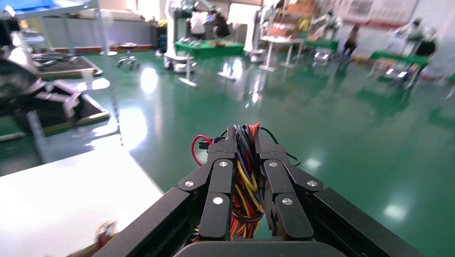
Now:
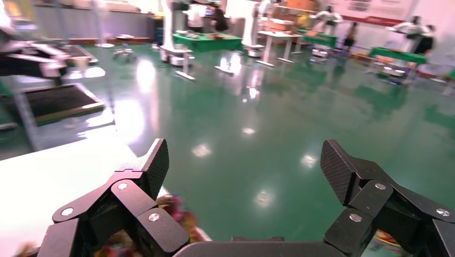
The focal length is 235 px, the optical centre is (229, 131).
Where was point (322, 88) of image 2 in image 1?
[324, 92]
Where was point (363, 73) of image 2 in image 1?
[365, 77]
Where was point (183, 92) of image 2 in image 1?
[186, 99]
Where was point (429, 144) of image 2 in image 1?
[432, 147]
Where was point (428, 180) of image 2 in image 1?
[432, 184]
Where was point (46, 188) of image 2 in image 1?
[56, 198]
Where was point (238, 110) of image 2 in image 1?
[240, 115]
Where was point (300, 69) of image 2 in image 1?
[301, 73]
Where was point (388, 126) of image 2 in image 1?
[391, 130]
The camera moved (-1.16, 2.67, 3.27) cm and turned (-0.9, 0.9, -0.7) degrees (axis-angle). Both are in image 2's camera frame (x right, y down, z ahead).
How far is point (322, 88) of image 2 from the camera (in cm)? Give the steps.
Match in image 1: (324, 92)
Lens distortion: small
Corrected for the turn = (324, 92) rotated by (0.9, -0.9, 0.7) degrees = (320, 90)
Shift in x = 320 - 322 = -2 px, too small to triangulate
Depth: about 388.9 cm
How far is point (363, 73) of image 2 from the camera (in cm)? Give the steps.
Match in image 1: (365, 77)
Lens distortion: small
Corrected for the turn = (365, 77) rotated by (0.9, -0.9, 0.7) degrees = (361, 75)
Shift in x = 361 - 363 = -2 px, too small to triangulate
Depth: about 509.7 cm
